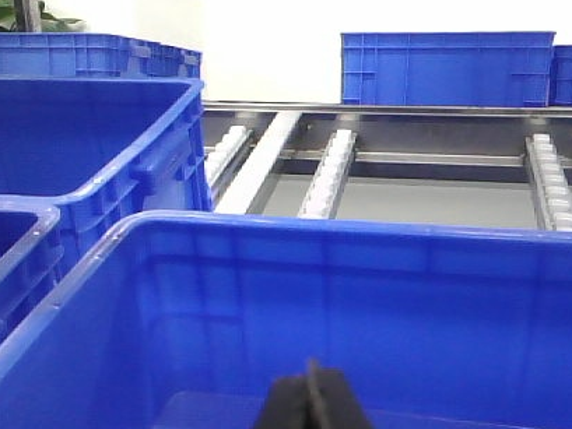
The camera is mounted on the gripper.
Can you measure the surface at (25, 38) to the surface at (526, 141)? 1134mm
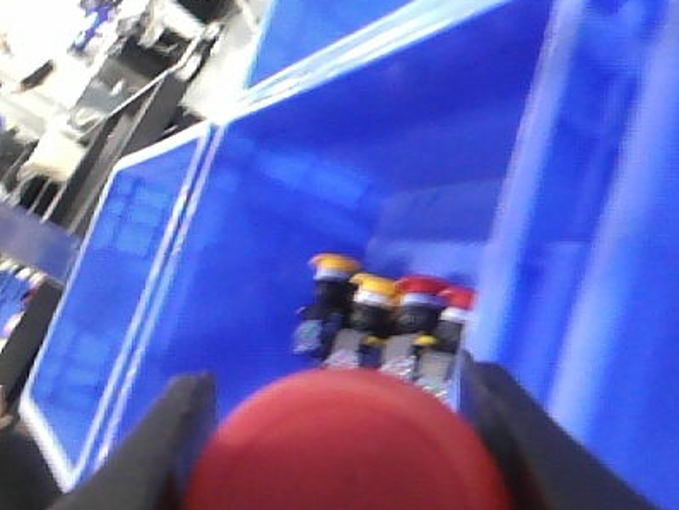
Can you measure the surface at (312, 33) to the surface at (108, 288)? 530mm
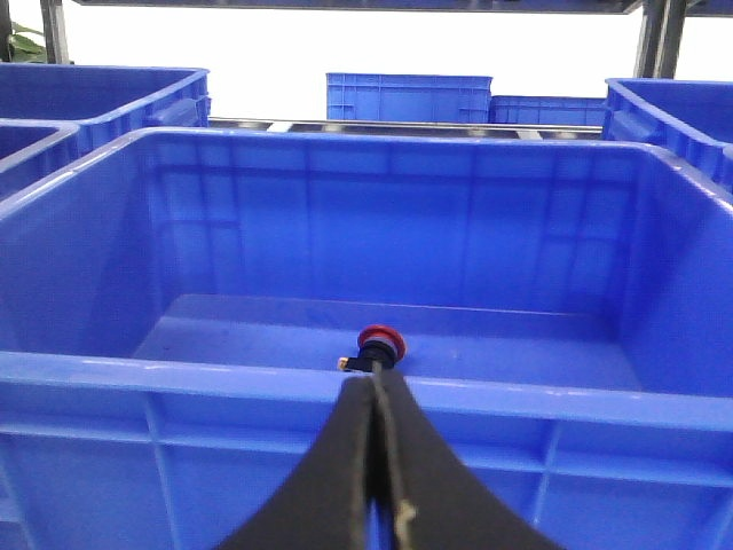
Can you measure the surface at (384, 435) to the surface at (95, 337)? 371mm
